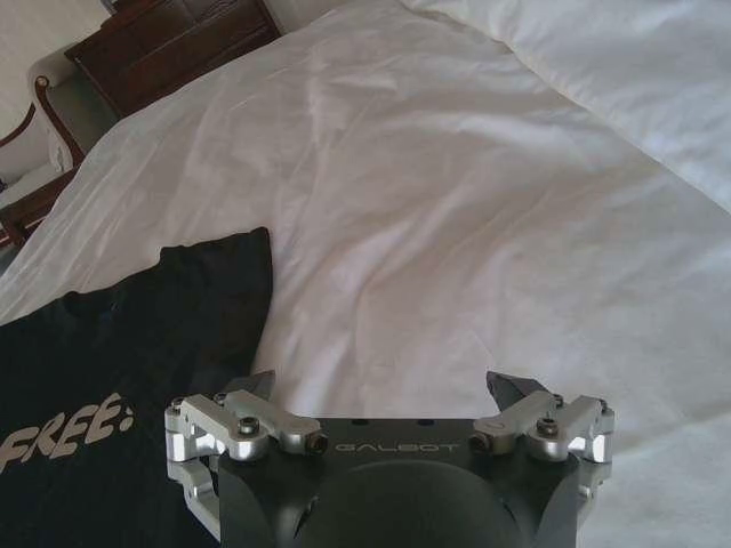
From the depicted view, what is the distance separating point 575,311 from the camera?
28.3 cm

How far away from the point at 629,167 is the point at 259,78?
914 mm

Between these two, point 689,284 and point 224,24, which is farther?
point 224,24

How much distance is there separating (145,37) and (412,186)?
2836 millimetres

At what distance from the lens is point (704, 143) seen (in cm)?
29.3

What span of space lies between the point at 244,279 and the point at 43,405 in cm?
25.4

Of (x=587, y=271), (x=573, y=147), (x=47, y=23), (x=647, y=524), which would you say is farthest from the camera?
(x=47, y=23)

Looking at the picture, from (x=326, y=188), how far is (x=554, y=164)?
0.856 ft

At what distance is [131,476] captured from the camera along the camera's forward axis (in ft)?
1.16

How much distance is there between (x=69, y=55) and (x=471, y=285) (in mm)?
3174

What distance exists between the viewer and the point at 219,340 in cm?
43.0

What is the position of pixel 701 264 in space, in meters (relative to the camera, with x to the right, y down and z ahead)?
(0.204, -0.008, 0.265)

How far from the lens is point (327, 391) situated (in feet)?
1.12

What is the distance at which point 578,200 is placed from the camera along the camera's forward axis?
349mm

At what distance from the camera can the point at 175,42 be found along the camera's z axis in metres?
2.64

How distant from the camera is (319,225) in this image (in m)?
0.50

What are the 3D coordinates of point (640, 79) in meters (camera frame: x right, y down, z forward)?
(0.226, -0.161, 0.357)

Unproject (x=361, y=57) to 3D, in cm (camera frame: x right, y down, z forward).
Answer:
(0.2, -38.9, 78.3)

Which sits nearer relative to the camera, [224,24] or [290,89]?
[290,89]

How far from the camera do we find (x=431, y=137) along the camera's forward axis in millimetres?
512

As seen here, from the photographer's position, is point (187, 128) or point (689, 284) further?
point (187, 128)

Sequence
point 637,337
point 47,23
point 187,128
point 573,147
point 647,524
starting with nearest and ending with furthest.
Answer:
1. point 647,524
2. point 637,337
3. point 573,147
4. point 187,128
5. point 47,23

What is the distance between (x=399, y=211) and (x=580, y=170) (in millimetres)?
166
